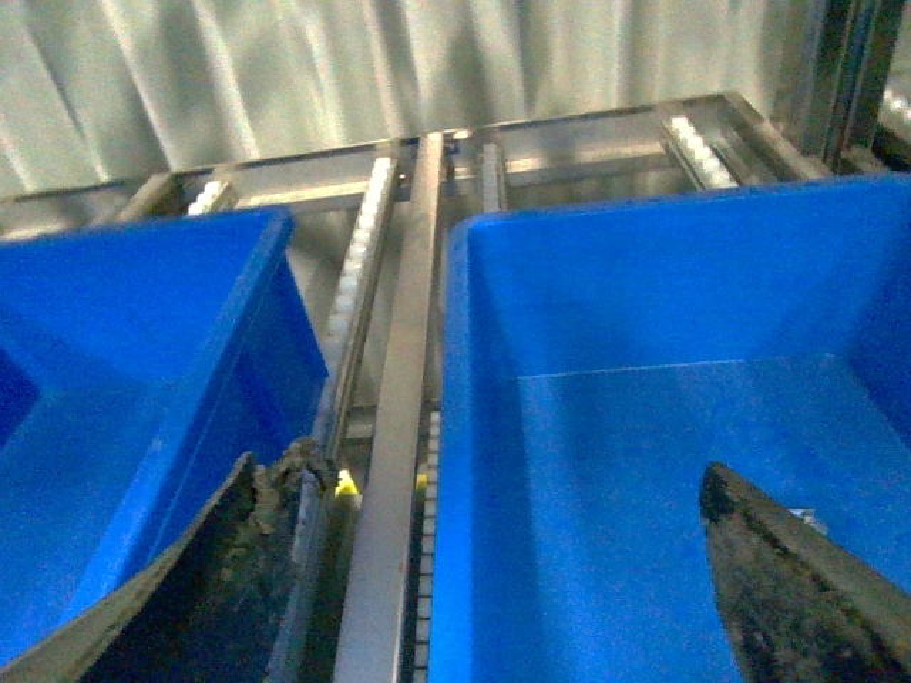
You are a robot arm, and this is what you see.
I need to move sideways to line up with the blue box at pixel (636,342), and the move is six inches right.
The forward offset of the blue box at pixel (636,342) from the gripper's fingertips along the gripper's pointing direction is fifteen inches.
